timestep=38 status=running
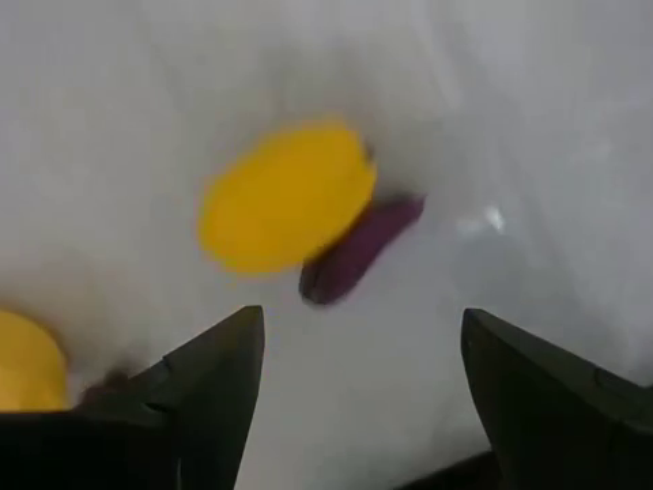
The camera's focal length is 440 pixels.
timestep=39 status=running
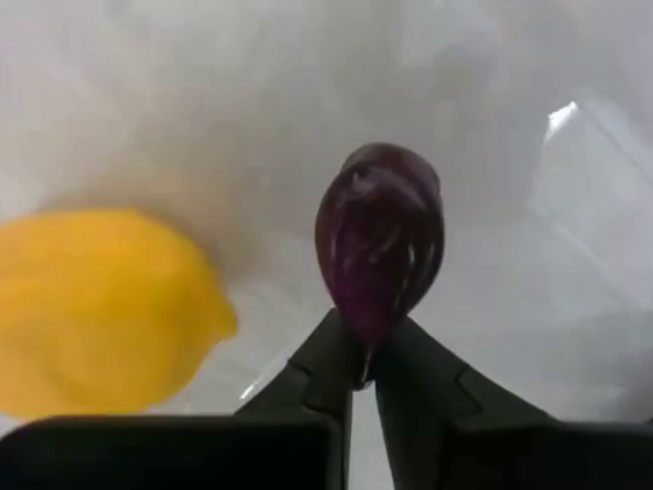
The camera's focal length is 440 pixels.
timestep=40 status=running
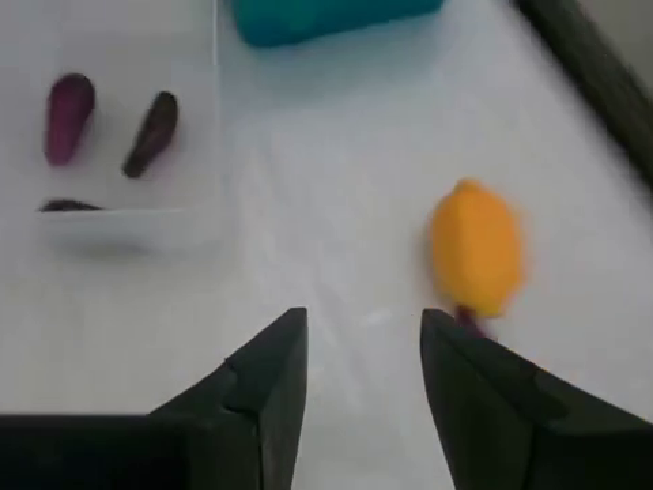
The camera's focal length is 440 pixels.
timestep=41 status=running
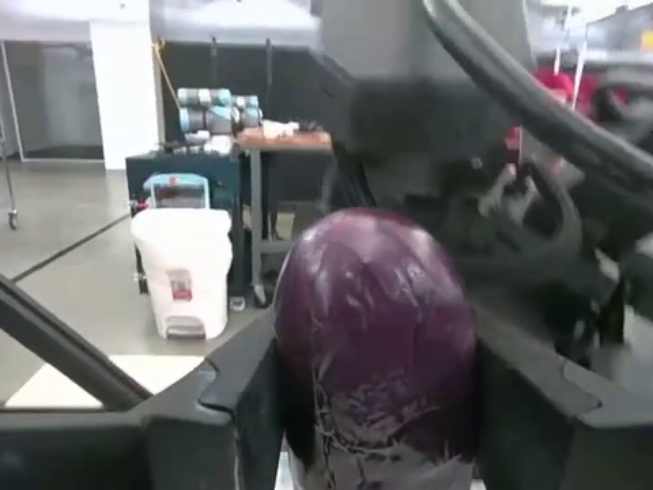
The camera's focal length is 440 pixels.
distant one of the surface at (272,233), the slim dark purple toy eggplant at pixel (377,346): surface at (272,233)
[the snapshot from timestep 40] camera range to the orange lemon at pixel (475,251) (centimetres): 23.9
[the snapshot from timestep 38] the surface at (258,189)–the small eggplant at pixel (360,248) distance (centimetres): 4.4
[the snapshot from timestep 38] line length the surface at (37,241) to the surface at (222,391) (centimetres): 16.7
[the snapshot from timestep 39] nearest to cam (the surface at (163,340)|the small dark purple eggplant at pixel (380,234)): small dark purple eggplant at pixel (380,234)
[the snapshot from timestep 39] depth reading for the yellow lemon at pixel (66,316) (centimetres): 9.4
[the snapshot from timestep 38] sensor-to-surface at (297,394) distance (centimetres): 21.7
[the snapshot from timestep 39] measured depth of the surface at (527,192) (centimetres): 11.9
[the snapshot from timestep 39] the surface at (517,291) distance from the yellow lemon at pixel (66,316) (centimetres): 12.0
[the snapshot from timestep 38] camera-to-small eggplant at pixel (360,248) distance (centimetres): 16.4
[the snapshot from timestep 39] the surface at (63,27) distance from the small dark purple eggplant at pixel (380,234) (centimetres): 9.5
